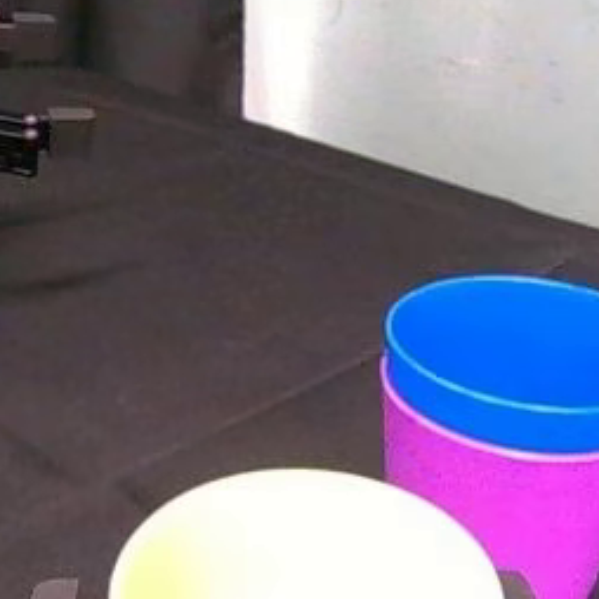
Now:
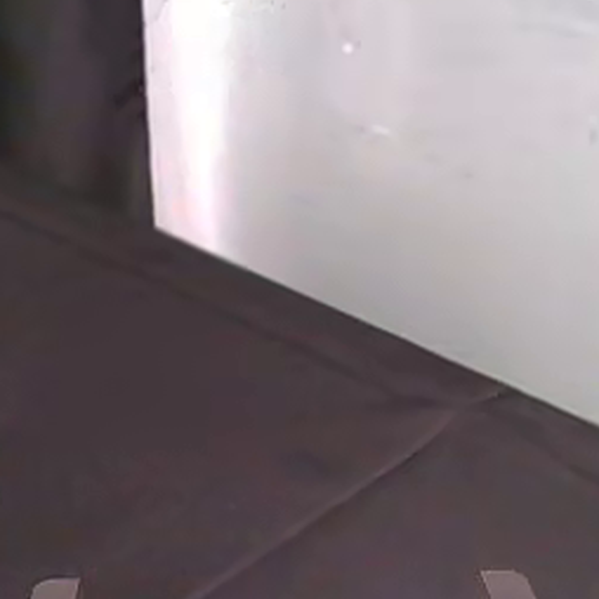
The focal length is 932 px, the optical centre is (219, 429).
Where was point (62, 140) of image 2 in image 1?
[160, 69]
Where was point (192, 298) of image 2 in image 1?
[307, 171]
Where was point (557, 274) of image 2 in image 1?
out of view
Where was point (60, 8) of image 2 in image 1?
out of view
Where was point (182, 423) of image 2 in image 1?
[313, 252]
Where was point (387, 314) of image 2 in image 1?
hidden
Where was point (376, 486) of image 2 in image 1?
hidden
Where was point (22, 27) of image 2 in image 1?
out of view
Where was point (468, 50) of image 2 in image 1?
out of view
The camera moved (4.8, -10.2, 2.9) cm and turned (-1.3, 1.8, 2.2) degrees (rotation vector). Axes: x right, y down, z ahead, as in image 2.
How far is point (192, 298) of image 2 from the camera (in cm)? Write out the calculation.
Match in image 1: (307, 171)
Lens distortion: small
Without the rotation = (307, 171) rotated by (1.3, -1.8, -2.2) degrees = (268, 146)
Disparity in y = 146 - 298 = -152 px
Pixels from centre = 146 - 429 = -283 px
Depth = (focal length * move down - pixels from centre * move ahead) / disparity = (932 * (-10.2) - (-283) * 2.9) / (-152) = (-9506.4 - (-820.7)) / (-152) = -8685.7 / (-152) = 57.1 cm
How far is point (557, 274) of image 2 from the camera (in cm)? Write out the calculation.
Match in image 1: out of view, so can't triangulate
Depth ≈ 72.8 cm
